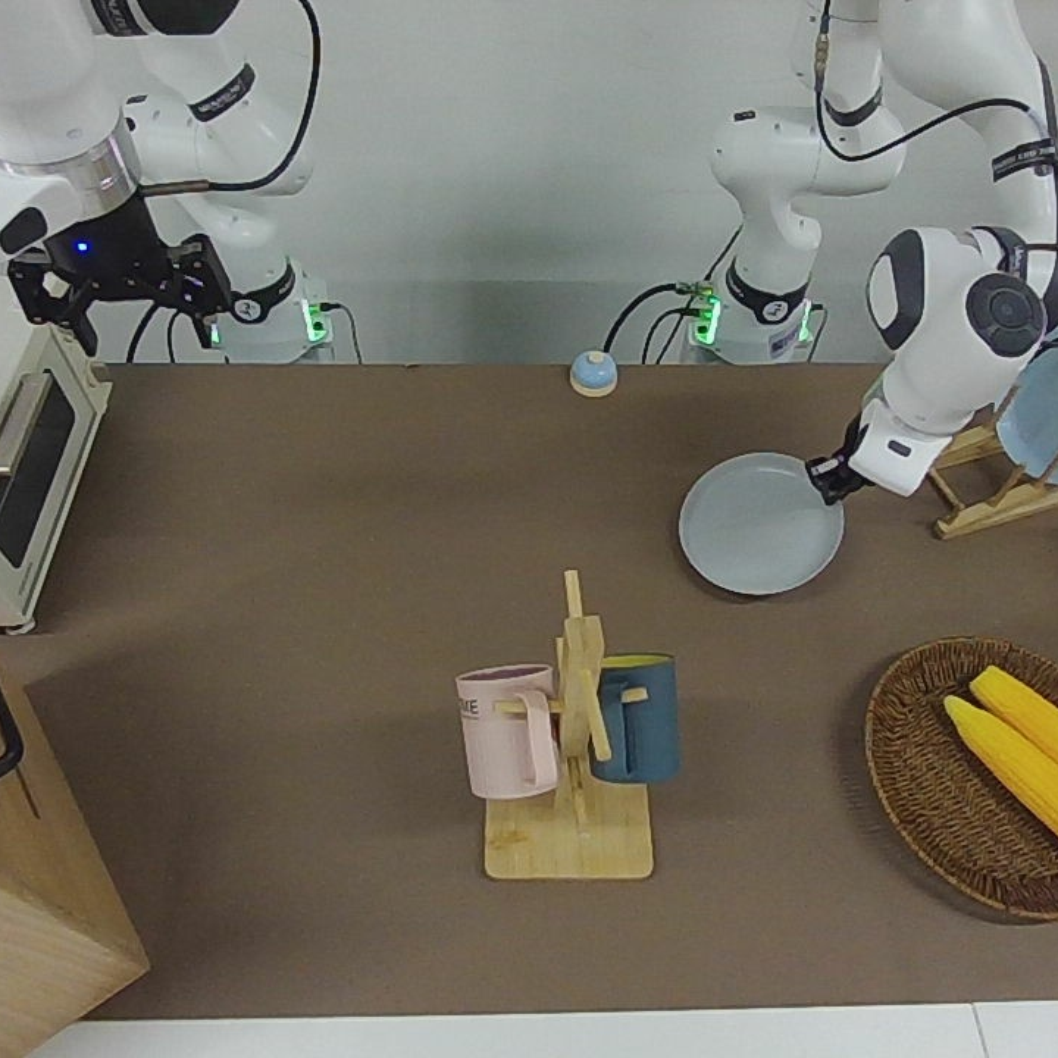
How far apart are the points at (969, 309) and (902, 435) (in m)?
0.145
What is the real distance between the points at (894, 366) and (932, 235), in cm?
11.7
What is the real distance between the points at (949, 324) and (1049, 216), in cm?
17.6
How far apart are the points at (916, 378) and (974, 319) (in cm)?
7.8
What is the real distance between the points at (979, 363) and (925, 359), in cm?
4.9
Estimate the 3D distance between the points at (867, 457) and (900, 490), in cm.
4.3
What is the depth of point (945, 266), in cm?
77.2
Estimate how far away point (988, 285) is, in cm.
73.3
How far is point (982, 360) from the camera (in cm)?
73.4
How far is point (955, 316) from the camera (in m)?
0.741
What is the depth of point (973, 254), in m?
0.778
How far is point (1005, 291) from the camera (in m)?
0.732
